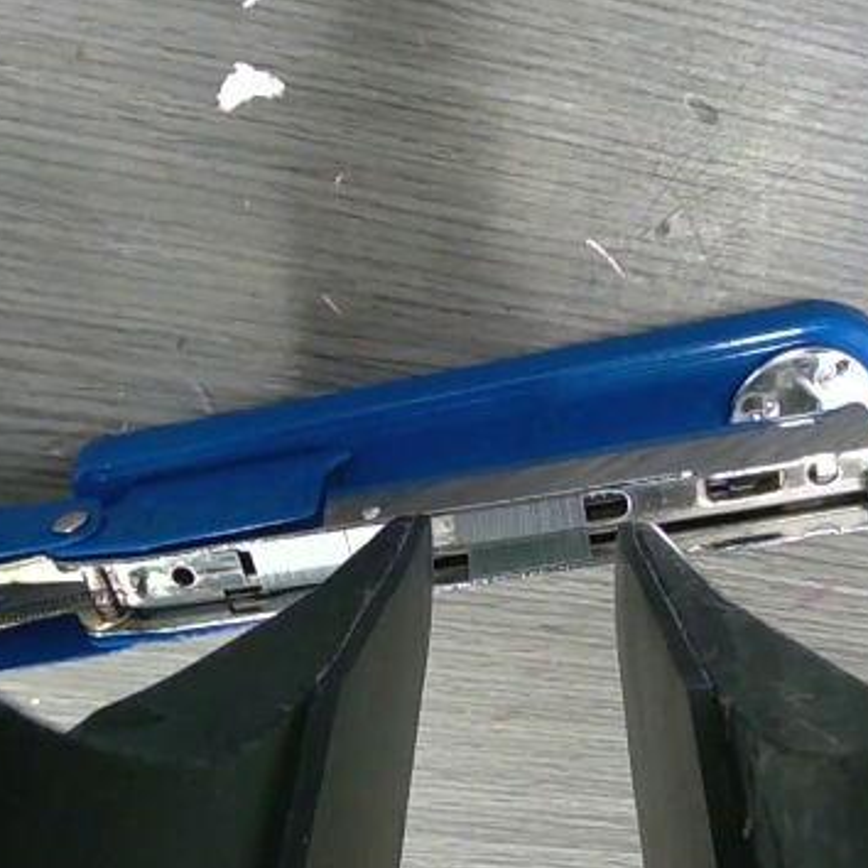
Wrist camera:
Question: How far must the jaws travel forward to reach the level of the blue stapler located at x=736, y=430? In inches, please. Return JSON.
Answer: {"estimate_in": 0.8}

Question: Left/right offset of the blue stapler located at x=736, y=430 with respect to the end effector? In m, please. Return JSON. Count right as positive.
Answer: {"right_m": 0.036}

